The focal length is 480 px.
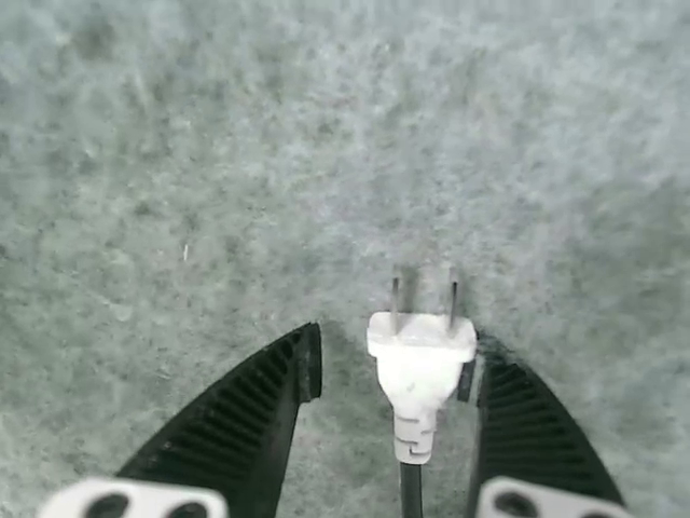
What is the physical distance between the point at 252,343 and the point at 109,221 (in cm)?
4.7

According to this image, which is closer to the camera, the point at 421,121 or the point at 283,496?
the point at 421,121

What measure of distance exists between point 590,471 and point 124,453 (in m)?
0.14

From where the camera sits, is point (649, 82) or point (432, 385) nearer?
point (649, 82)

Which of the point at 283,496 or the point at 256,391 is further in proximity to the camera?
the point at 283,496

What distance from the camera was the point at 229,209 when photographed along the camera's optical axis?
0.374 ft

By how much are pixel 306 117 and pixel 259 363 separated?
0.06 m

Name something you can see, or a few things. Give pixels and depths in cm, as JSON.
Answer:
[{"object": "grey carpet", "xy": [217, 162], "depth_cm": 11.0}, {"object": "white two-prong plug", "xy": [421, 372], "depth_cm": 10.8}]

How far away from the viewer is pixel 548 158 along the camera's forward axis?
0.09 metres

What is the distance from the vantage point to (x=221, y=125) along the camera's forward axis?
4.17 inches

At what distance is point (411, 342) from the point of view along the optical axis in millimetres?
107

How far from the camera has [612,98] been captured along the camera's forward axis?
0.09 metres

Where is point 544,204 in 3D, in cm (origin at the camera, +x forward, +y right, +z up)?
(9.8, 3.8, 1.1)

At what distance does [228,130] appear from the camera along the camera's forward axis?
0.348ft

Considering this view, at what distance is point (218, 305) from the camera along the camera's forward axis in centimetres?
12.6

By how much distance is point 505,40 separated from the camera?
8.8 cm

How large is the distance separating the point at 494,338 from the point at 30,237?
12.2 cm

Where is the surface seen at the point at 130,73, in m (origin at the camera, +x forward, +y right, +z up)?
(0.106, -0.048, 0.040)
